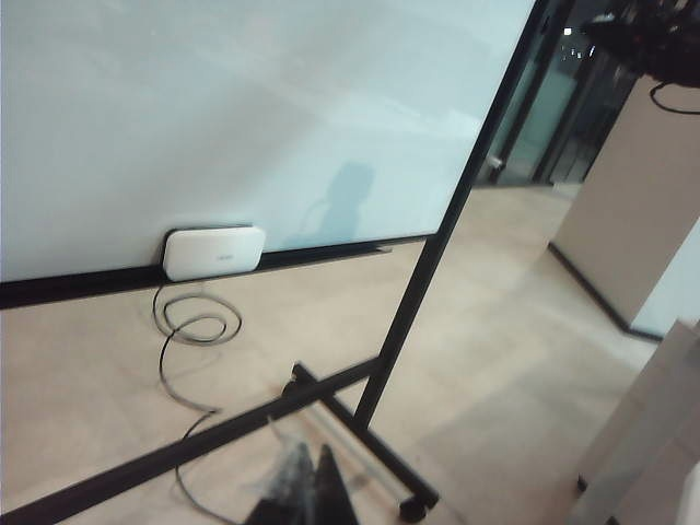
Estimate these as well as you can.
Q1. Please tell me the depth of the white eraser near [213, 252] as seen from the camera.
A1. 0.597m

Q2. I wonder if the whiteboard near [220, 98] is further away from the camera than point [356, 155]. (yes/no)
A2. No

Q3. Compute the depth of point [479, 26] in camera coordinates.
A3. 0.777m

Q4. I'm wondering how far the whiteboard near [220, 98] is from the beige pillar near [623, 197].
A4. 2.787m

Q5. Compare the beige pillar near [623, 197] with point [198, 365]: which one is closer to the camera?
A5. Point [198, 365]

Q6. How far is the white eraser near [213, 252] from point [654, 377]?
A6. 1.167m

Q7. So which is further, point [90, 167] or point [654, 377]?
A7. Point [654, 377]

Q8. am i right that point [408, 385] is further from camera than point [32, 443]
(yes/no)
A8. Yes

